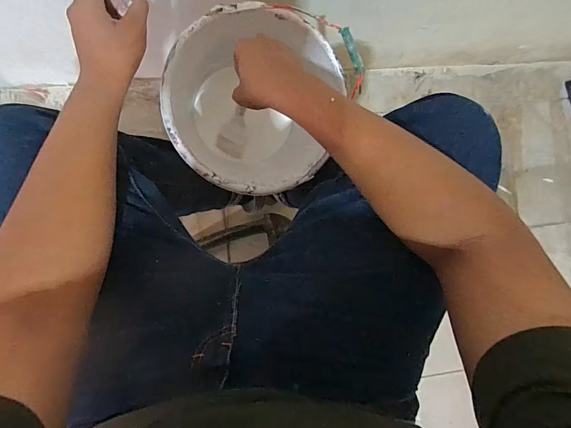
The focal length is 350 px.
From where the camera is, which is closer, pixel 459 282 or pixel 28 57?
pixel 459 282

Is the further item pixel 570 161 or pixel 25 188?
pixel 570 161

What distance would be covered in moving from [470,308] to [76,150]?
39.4cm

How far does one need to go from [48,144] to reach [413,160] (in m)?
0.365

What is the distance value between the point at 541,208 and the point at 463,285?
1019 mm

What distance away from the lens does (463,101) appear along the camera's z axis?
1.320 feet

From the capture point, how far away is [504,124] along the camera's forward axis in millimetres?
1073

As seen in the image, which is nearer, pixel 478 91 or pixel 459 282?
pixel 459 282

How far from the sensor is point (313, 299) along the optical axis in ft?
1.363

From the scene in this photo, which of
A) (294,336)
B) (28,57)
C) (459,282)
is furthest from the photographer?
(28,57)

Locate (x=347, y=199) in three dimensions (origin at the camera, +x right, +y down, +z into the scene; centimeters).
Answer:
(7.4, -1.9, 42.3)

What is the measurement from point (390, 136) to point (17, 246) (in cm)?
35.9

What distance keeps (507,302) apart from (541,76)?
3.725 feet

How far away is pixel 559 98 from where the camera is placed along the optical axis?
109.2cm

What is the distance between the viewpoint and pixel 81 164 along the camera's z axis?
1.136 ft

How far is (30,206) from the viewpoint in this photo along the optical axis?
0.325 metres

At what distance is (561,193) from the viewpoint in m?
1.096

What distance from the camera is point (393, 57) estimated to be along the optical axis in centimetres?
90.7

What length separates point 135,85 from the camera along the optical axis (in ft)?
2.931

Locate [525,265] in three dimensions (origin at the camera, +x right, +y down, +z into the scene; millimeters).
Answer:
(193, 40, 291)

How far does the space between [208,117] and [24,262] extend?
1.474 ft

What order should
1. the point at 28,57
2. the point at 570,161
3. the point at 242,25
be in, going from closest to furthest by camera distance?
1. the point at 242,25
2. the point at 28,57
3. the point at 570,161

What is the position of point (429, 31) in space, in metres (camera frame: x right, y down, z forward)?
(0.347, -0.442, 0.812)
